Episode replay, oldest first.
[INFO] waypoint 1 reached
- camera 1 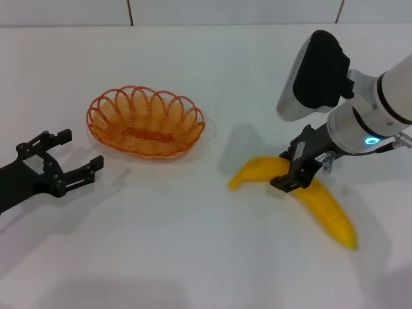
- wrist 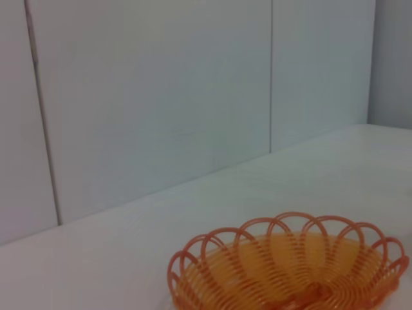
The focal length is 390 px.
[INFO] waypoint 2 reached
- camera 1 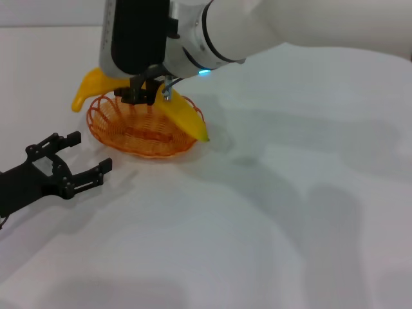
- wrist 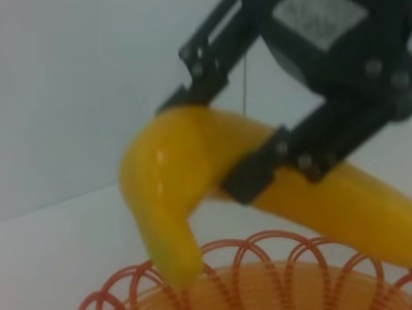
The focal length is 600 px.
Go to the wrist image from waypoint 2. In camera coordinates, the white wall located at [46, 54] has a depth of 48 centimeters.
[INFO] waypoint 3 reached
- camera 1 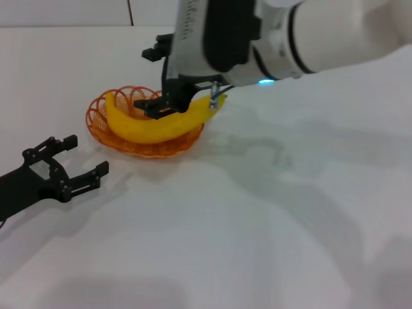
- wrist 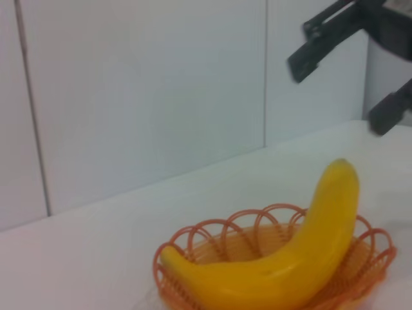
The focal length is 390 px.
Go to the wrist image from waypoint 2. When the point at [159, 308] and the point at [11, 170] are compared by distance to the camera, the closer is the point at [159, 308].
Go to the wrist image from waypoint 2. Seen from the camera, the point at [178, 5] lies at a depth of 58 centimeters.
